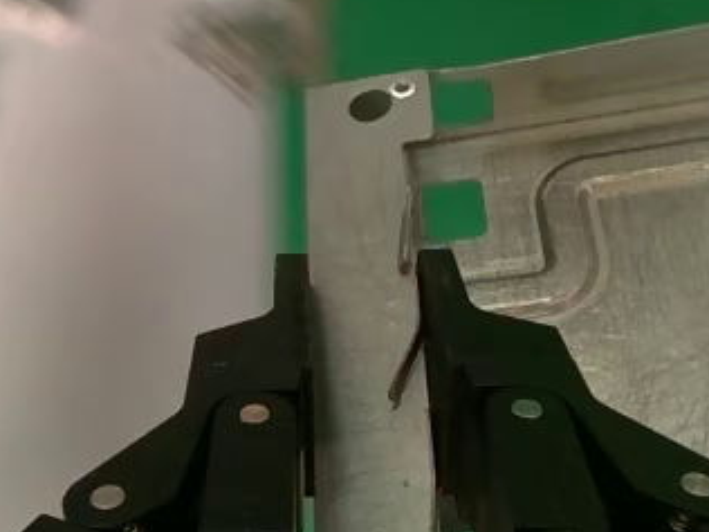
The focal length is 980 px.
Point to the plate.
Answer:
[692,324]

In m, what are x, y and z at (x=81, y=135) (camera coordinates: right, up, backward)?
(-0.169, 0.080, -0.593)

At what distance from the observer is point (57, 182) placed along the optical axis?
0.59 meters

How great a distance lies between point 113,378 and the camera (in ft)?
1.69

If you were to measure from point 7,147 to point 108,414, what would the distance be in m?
0.21

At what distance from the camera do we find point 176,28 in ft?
1.93

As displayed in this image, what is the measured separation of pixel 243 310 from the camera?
489mm

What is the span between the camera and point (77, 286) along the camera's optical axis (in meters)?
0.55

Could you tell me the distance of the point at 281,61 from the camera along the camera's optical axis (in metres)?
0.40

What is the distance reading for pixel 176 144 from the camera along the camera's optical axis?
552mm

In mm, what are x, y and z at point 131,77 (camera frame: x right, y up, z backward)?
(-137, 115, -590)

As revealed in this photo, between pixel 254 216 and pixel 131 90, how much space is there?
141 mm

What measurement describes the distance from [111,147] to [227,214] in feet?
0.35

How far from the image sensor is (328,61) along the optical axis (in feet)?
1.24
